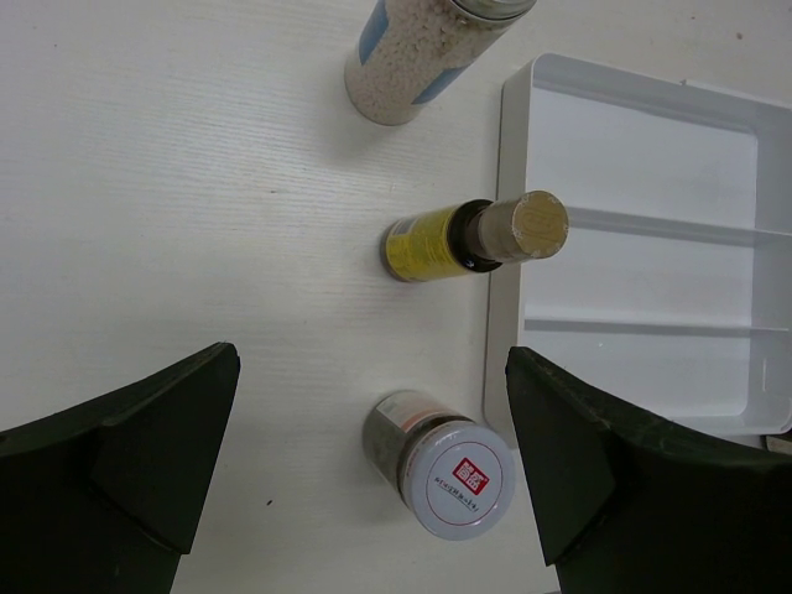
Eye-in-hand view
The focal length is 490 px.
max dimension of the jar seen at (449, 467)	4.0 inches
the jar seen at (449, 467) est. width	2.2 inches
